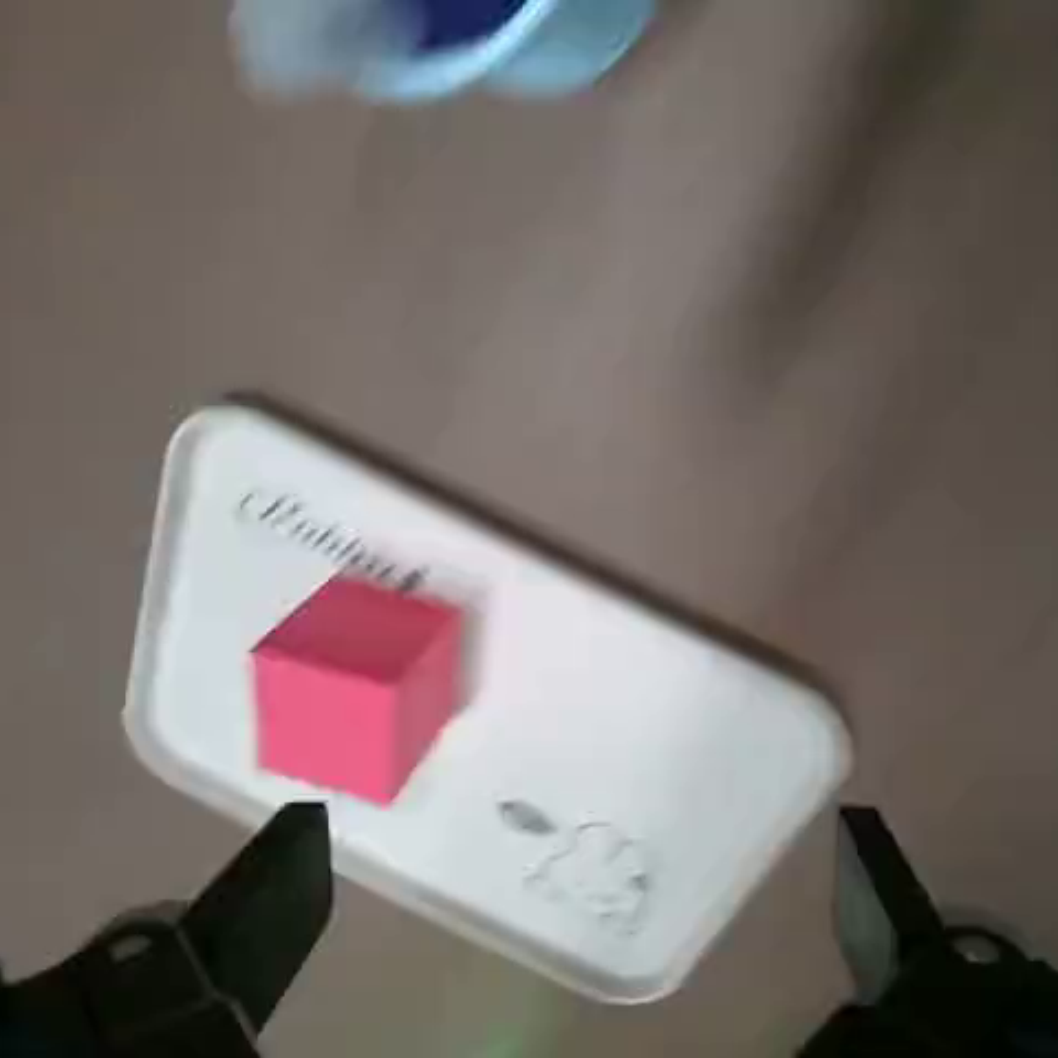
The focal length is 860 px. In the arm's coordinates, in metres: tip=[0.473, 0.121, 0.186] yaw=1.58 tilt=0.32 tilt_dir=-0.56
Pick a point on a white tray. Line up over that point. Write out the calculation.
White tray: pixel (631, 765)
Spot straight below the gripper: (705, 487)
Error right in the image: about -0.030 m
Error up in the image: about -0.136 m
Image right, in the arm's axes = (cos(yaw), sin(yaw)) = (cos(1.58), sin(1.58)) = (-0.009, 1.000)
Image up, in the arm's axes = (-sin(yaw), cos(yaw)) = (-1.000, -0.009)
Move = error right * image right + error up * image up = -0.030 * (-0.009, 1.000) + (-0.136) * (-1.000, -0.009) = (0.136, -0.029) m
Goal = tip + move = (0.473, 0.121) + (0.136, -0.029) = (0.609, 0.092) m
Length of the move = sqrt(0.136^2 + (-0.029)^2) = 0.139 m
Already lined up (within 0.02 m)? 0.139 >= 0.02, so no
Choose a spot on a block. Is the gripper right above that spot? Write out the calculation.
Block: pixel (355, 673)
Spot straight below the gripper: (705, 487)
Error right in the image: about -0.125 m
Error up in the image: about -0.063 m
Image right, in the arm's axes = (cos(yaw), sin(yaw)) = (cos(1.58), sin(1.58)) = (-0.009, 1.000)
Image up, in the arm's axes = (-sin(yaw), cos(yaw)) = (-1.000, -0.009)
Move = error right * image right + error up * image up = -0.125 * (-0.009, 1.000) + (-0.063) * (-1.000, -0.009) = (0.064, -0.124) m
Goal = tip + move = (0.473, 0.121) + (0.064, -0.124) = (0.537, -0.003) m
Length of the move = sqrt(0.064^2 + (-0.124)^2) = 0.140 m
Lined up (within 0.02 m)? 0.140 >= 0.02, so no
